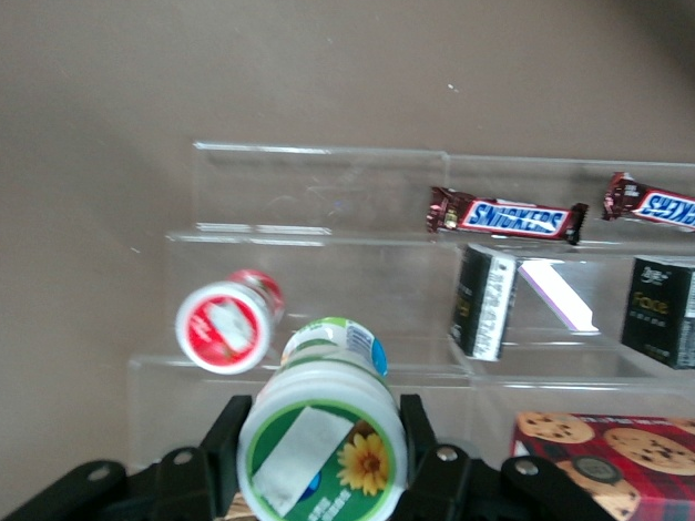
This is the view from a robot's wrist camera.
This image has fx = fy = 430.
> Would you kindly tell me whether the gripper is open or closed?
The gripper is open, with its two jaws apart on either side of a white container.
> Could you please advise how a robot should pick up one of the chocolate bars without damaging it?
Grip it gently around the middle
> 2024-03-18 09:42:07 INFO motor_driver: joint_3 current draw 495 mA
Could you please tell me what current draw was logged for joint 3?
495 mA
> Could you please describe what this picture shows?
A robot gripper reaches towards a clear tiered stand holding snack bars, small dark boxes, a cookie box and white containers with colourful lids.
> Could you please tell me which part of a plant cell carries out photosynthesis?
The chloroplast
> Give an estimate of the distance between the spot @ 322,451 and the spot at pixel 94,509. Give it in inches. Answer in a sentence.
They're about 2.4 inches apart.
